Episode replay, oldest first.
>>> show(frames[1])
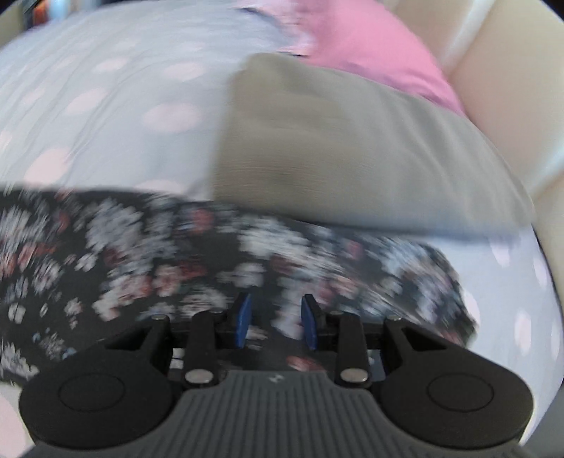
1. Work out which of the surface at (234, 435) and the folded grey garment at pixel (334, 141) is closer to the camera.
surface at (234, 435)
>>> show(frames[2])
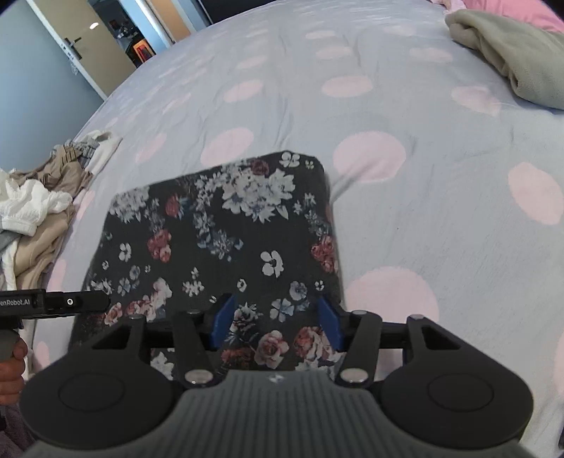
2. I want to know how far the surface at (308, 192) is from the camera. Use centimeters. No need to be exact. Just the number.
19
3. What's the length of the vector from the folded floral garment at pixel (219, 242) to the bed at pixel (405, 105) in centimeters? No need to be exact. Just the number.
25
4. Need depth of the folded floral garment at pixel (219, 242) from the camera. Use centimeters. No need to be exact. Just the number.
19
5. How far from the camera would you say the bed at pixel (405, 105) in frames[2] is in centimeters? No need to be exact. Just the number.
24
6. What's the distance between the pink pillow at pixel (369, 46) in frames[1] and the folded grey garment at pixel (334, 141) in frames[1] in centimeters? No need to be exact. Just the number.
37
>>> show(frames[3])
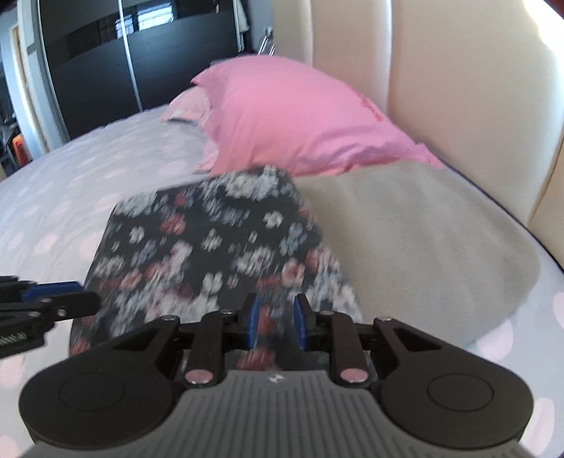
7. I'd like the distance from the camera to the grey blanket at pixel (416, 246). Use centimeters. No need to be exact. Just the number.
23
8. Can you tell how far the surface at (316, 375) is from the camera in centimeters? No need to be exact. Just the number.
6
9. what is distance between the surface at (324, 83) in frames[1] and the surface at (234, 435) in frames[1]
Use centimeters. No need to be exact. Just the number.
32
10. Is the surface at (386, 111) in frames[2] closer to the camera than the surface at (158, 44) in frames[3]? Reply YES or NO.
YES
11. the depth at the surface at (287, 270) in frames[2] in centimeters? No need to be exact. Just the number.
17
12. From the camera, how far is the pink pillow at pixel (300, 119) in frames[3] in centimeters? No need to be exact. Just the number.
41
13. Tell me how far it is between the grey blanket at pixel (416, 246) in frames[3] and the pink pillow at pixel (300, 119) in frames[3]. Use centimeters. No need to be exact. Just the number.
29
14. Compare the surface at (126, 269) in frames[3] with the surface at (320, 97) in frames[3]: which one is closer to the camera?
surface at (126, 269) in frames[3]
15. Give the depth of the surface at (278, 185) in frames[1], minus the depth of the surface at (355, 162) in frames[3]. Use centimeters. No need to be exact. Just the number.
-20
